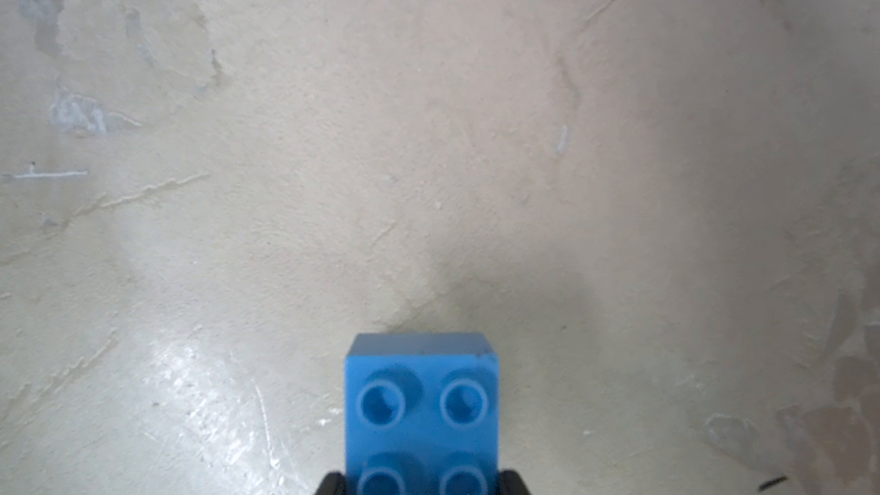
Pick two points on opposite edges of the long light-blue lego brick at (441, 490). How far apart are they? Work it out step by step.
Real span: about 2.9 cm
Endpoints: (349, 490), (493, 490)
Span in the image = 493 - 349 = 144 px
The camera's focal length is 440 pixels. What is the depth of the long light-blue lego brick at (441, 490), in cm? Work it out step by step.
Distance from the camera = focal length * real span / span in the image = 440 * 2.9 / 144 = 8.9 cm
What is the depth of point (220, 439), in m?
0.15
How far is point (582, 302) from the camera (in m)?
0.15
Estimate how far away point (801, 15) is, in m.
0.16
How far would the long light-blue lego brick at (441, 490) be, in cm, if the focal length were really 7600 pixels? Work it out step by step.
Distance from the camera = focal length * real span / span in the image = 7600 * 2.9 / 144 = 153.1 cm
